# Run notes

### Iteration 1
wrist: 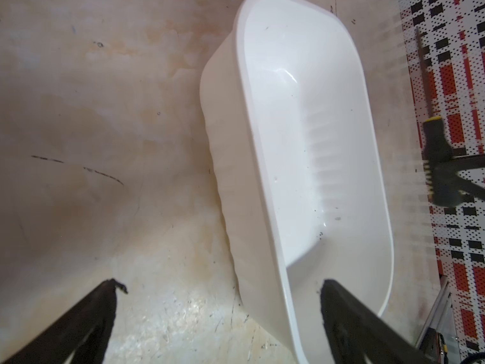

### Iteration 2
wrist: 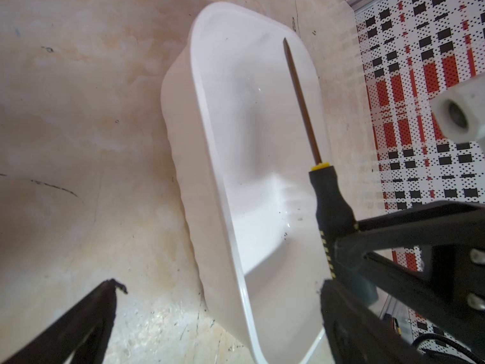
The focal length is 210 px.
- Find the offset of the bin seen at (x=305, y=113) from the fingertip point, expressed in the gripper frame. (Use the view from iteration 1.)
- Head 10 cm to the right, 3 cm up and 17 cm forward.
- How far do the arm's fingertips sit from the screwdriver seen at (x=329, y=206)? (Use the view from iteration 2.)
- Looks like 10 cm.
